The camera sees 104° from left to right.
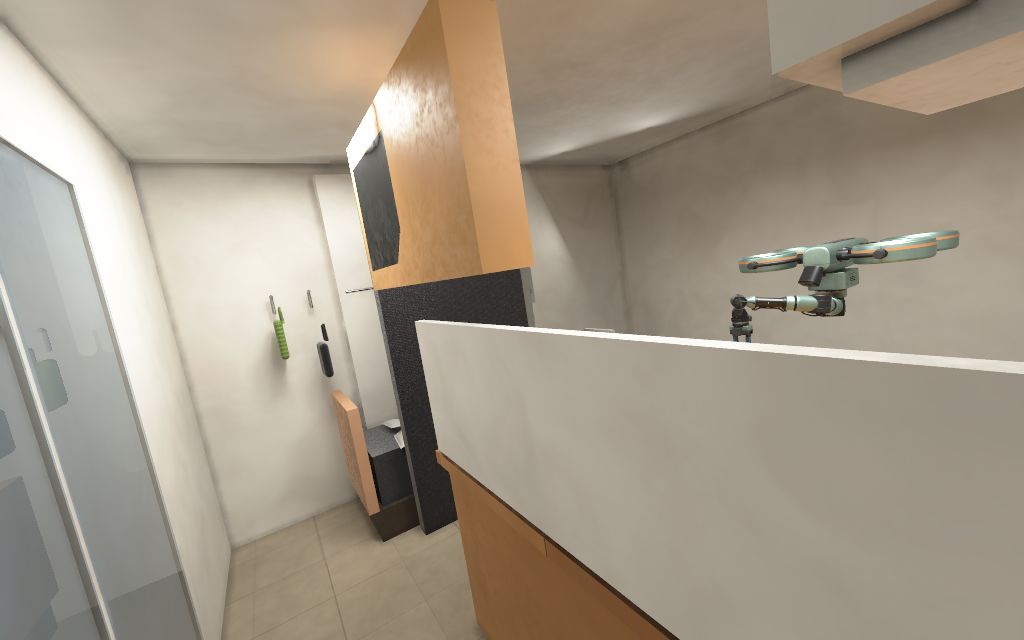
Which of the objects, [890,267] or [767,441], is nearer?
[767,441]

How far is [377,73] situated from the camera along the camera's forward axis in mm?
1969

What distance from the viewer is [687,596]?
749 millimetres

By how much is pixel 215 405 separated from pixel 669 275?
428.9cm

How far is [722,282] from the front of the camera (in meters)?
3.948

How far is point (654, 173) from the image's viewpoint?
4339 mm

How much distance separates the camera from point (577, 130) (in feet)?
10.920

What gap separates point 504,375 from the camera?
1.176 meters

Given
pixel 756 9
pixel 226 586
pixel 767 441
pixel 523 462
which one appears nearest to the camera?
pixel 767 441

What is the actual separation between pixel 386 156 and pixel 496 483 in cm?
130.5

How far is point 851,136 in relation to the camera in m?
2.929

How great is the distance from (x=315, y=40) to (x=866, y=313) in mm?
3930

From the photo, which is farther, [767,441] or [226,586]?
[226,586]

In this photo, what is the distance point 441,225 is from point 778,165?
3.349 m

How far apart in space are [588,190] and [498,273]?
2256 millimetres

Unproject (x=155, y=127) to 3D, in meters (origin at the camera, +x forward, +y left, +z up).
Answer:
(2.162, 1.917, 1.035)

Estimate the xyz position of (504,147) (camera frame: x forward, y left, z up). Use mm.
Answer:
(1149, 21, 493)

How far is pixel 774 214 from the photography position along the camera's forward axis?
3.449 metres

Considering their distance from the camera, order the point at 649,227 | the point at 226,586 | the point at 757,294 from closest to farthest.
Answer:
the point at 226,586 → the point at 757,294 → the point at 649,227

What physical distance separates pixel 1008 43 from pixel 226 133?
9.994 feet

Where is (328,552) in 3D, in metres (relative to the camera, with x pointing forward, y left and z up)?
(2.704, 1.234, -1.564)

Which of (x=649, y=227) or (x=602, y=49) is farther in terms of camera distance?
(x=649, y=227)

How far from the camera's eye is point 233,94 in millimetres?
1955
